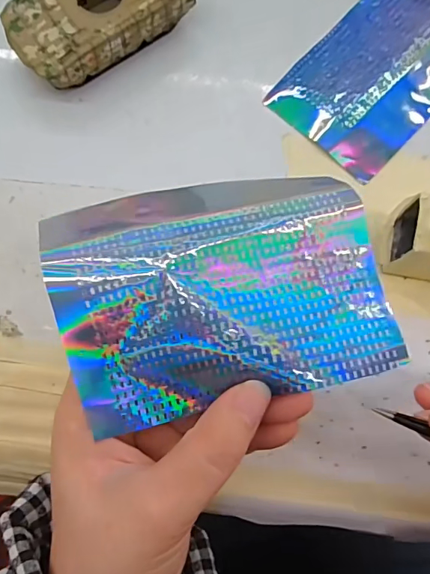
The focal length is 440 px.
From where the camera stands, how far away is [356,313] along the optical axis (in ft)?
0.540

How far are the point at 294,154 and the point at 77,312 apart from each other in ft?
0.518

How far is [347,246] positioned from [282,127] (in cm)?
11.4

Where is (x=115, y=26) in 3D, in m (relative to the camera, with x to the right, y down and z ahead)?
(-0.052, -0.131, 0.243)

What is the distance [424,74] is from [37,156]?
0.221m

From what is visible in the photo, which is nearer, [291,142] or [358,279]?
[358,279]

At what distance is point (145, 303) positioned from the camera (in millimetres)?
157

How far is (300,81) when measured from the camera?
26.9cm

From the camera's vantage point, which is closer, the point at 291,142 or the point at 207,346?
the point at 207,346

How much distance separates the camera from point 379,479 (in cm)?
20.4

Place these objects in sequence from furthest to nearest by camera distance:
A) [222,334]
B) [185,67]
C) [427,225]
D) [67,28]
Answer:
[185,67] → [67,28] → [427,225] → [222,334]

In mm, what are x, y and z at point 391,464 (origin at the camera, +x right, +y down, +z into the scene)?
(86, 87, 206)

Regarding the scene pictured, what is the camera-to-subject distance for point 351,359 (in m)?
0.157

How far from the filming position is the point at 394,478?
0.204 metres

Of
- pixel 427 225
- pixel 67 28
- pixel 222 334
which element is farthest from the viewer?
pixel 67 28

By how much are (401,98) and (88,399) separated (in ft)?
0.778

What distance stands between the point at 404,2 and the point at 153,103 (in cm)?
15.6

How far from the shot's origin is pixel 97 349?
157mm

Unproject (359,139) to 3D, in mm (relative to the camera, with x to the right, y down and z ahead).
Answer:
(79, -78, 259)

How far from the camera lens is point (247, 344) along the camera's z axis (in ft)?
0.506

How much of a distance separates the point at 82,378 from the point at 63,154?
0.145 meters

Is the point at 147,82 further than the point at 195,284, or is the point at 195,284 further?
the point at 147,82

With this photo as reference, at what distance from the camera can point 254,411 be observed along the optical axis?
0.149 m
